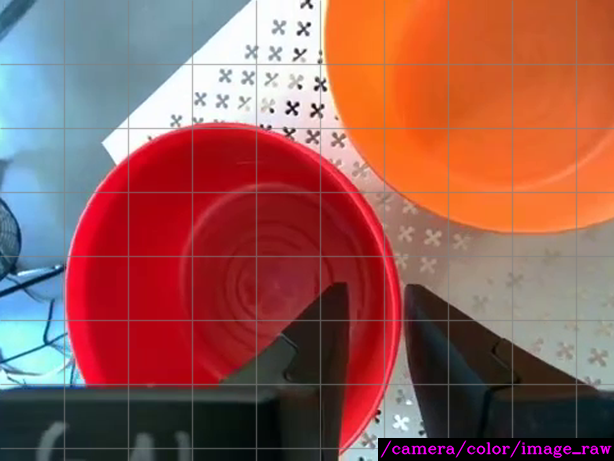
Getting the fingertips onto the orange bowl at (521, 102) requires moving 2.1 inches right, 1.9 inches up and 2.3 inches forward.
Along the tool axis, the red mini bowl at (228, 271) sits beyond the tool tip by 1.6 inches.
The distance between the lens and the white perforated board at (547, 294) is 6.2 inches.
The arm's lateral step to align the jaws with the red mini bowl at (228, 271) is 2.1 inches left.
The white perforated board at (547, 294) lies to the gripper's right.
